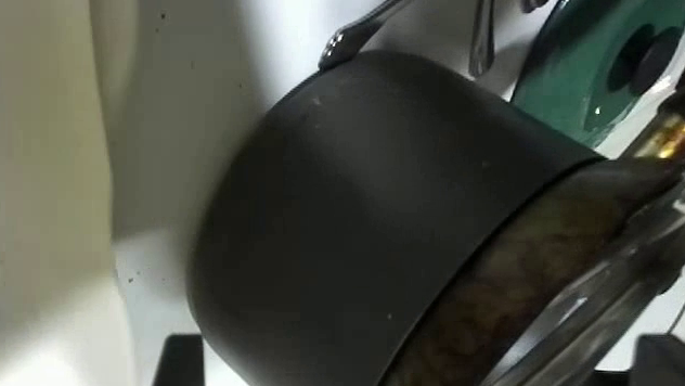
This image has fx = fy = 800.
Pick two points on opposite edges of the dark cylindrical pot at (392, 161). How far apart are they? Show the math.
Real span ~ 16.2 cm
Edge pixels: (247, 380), (471, 83)
Span in pixels = sqrt((471 - 247)**2 + (380 - 83)**2) = 372 px
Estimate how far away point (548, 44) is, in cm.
47.8
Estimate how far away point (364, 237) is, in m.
0.307
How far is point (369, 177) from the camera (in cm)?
31.5
